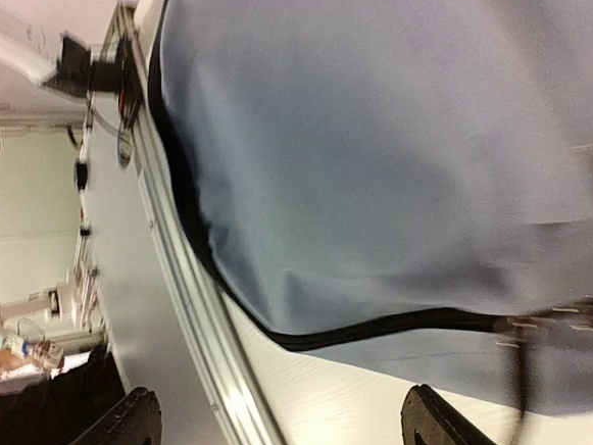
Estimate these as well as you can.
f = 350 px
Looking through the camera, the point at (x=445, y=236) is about 6.4 in away.
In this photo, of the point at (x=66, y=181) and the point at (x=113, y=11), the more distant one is the point at (x=66, y=181).
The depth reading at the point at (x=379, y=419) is 8.4 in.
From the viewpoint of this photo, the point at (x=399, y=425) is 7.9 in away.
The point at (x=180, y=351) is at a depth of 16.6 in.
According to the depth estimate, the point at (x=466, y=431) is 2.5 in from the camera.
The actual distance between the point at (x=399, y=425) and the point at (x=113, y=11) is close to 31.1 in.
